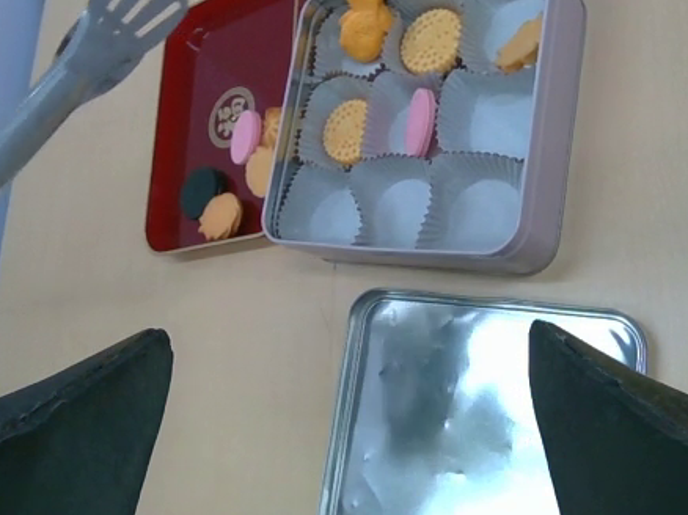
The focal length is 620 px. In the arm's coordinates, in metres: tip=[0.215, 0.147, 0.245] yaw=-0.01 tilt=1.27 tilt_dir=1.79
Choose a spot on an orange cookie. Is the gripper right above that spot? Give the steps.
Orange cookie: pixel (431, 41)
Spot straight below the gripper: (612, 408)
Gap right in the image: about -0.076 m
Gap up in the image: about 0.240 m
Image right, in the arm's axes = (cos(yaw), sin(yaw)) = (cos(-0.01), sin(-0.01)) = (1.000, -0.010)
Image up, in the arm's axes = (-sin(yaw), cos(yaw)) = (0.010, 1.000)
Move = gap right * image right + gap up * image up = -0.076 * (1.000, -0.010) + 0.240 * (0.010, 1.000) = (-0.074, 0.241) m
New position = tip + move = (0.215, 0.147) + (-0.074, 0.241) = (0.141, 0.388) m
Length of the move = sqrt((-0.074)^2 + 0.241^2) = 0.252 m
Lined up (within 0.02 m)? 0.252 >= 0.02, so no
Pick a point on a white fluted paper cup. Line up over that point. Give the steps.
White fluted paper cup: pixel (486, 109)
Spot straight below the gripper: (612, 408)
Gap right in the image: about -0.048 m
Gap up in the image: about 0.185 m
Image right, in the arm's axes = (cos(yaw), sin(yaw)) = (cos(-0.01), sin(-0.01)) = (1.000, -0.010)
Image up, in the arm's axes = (-sin(yaw), cos(yaw)) = (0.010, 1.000)
Move = gap right * image right + gap up * image up = -0.048 * (1.000, -0.010) + 0.185 * (0.010, 1.000) = (-0.046, 0.185) m
New position = tip + move = (0.215, 0.147) + (-0.046, 0.185) = (0.169, 0.332) m
Length of the move = sqrt((-0.046)^2 + 0.185^2) = 0.191 m
Already lined up (within 0.02 m)? 0.191 >= 0.02, so no
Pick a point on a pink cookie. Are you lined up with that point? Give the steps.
Pink cookie: pixel (245, 138)
Spot straight below the gripper: (612, 408)
Gap right in the image: about -0.243 m
Gap up in the image: about 0.221 m
Image right, in the arm's axes = (cos(yaw), sin(yaw)) = (cos(-0.01), sin(-0.01)) = (1.000, -0.010)
Image up, in the arm's axes = (-sin(yaw), cos(yaw)) = (0.010, 1.000)
Move = gap right * image right + gap up * image up = -0.243 * (1.000, -0.010) + 0.221 * (0.010, 1.000) = (-0.241, 0.223) m
New position = tip + move = (0.215, 0.147) + (-0.241, 0.223) = (-0.026, 0.370) m
Length of the move = sqrt((-0.241)^2 + 0.223^2) = 0.328 m
Lined up (within 0.02 m)? 0.328 >= 0.02, so no
